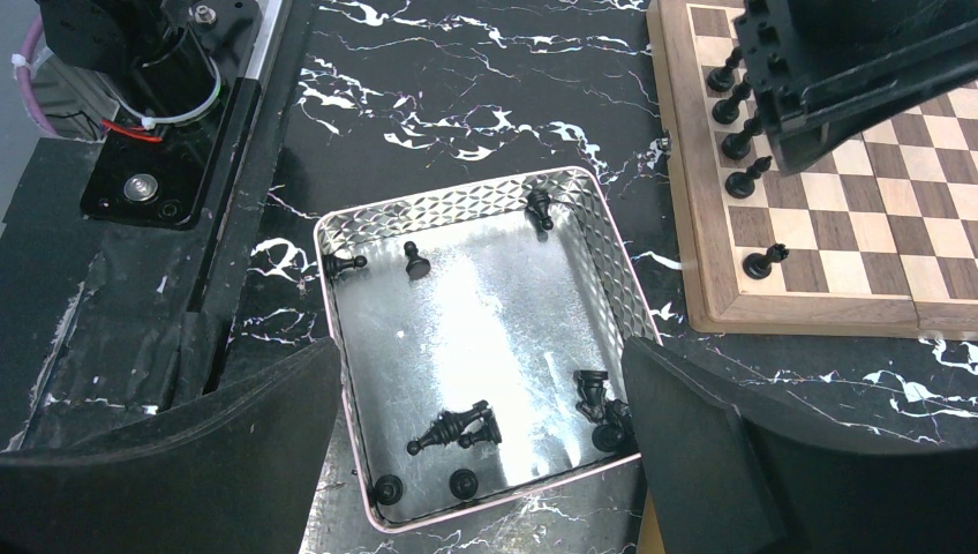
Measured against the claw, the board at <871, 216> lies right.
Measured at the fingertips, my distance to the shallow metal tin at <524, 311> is 6.8 in.
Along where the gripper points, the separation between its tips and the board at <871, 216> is 6.8 in.
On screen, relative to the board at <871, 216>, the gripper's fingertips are lower.
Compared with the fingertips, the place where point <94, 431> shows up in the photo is lower.
